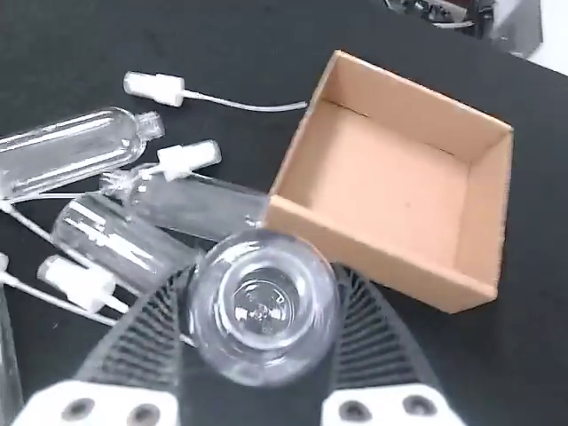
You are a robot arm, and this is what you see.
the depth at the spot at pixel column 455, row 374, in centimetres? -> Approximately 27.2 cm
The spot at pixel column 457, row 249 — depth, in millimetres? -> Approximately 302 mm
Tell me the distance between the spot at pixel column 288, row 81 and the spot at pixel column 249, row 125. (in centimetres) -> Approximately 5.7 cm
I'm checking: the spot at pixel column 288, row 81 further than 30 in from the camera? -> No
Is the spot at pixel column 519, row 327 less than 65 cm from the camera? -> Yes
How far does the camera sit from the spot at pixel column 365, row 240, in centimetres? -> Approximately 24.7 cm
